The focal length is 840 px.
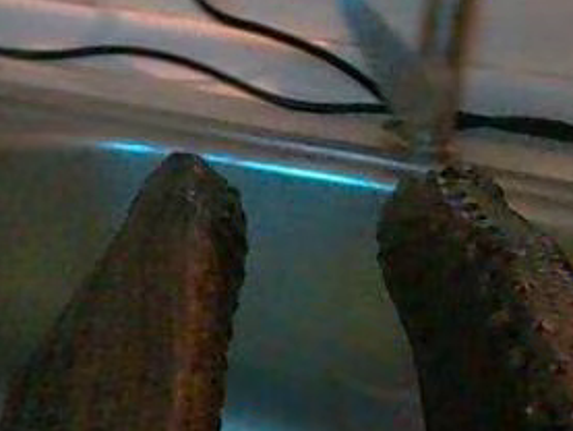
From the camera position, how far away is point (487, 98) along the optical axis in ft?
1.495

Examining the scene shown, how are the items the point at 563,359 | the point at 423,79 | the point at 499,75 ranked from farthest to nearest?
the point at 499,75 > the point at 423,79 > the point at 563,359

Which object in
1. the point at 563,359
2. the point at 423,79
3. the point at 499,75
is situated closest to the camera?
the point at 563,359

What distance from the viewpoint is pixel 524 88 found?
45.2cm

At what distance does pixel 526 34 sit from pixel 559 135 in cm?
5.8

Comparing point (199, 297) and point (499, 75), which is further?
point (499, 75)

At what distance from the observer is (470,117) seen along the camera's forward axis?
1.464 ft

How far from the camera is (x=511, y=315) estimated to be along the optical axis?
74 millimetres

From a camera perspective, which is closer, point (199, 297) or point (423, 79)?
point (199, 297)

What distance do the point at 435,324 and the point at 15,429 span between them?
4.2 cm

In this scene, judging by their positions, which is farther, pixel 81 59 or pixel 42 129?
pixel 81 59

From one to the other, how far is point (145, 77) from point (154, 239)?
41.1 cm

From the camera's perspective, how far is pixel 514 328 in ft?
0.238

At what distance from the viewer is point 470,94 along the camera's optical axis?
1.492ft

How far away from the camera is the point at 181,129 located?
1.379ft

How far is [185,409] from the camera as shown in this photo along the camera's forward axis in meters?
0.065

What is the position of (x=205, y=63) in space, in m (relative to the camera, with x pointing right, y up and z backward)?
(-0.048, 0.088, -0.472)

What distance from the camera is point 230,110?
454 millimetres

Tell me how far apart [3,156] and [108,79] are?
0.100 meters

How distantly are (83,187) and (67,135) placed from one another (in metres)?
0.027

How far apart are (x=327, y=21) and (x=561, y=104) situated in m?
0.135

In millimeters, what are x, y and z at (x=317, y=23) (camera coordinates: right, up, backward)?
(16, 106, -452)

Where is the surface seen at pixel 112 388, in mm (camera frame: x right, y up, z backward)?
(-14, -13, -65)
